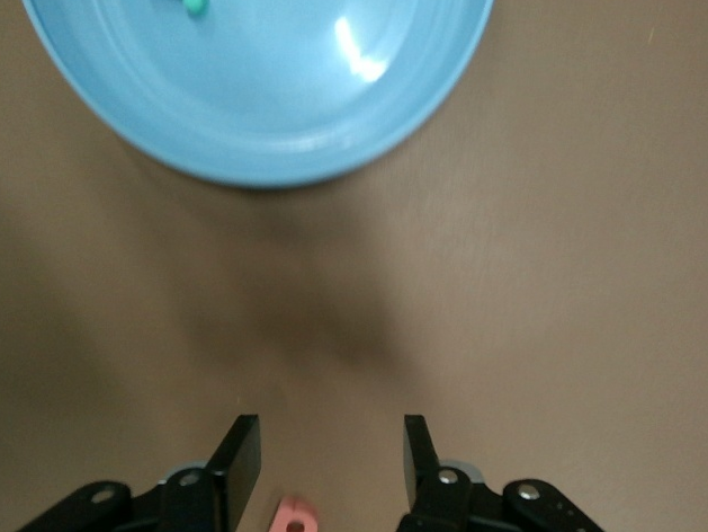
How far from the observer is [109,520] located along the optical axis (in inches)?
3.94

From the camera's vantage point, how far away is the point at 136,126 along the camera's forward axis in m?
0.194

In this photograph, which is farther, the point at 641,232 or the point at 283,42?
the point at 641,232

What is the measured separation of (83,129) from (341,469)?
0.731ft

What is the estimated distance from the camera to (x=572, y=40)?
208 millimetres

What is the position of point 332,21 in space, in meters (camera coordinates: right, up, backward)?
(-0.010, 0.112, -0.202)

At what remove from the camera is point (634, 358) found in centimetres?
23.4

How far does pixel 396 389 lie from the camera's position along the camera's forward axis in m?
0.237

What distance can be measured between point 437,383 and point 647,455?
0.428 ft

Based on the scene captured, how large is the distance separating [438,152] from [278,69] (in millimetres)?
86

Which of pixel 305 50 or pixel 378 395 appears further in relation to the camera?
pixel 378 395

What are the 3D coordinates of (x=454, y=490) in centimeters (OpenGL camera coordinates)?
(2.5, -5.6, -10.7)

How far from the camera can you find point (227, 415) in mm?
239

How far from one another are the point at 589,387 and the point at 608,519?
0.280 feet

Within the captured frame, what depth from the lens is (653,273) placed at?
0.226 metres

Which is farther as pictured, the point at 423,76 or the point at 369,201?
the point at 369,201

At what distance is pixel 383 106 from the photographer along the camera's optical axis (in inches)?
7.90

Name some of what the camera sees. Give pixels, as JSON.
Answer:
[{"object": "teal letter", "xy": [196, 6]}]
